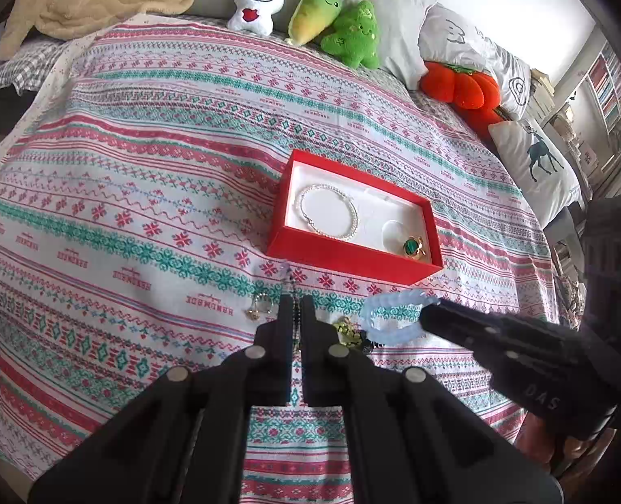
- Estimate the distance between the camera and the spot at pixel (351, 271). I need it in centimetres. Just the number.
= 25.0
- How far back from the lens is the spot at pixel (382, 267)? I need it in centimetres. Just the number.
= 23.8
- How far does the spot at pixel (417, 340) sit from the spot at pixel (351, 271)? I need it in centimetres. Just the number.
= 11.1
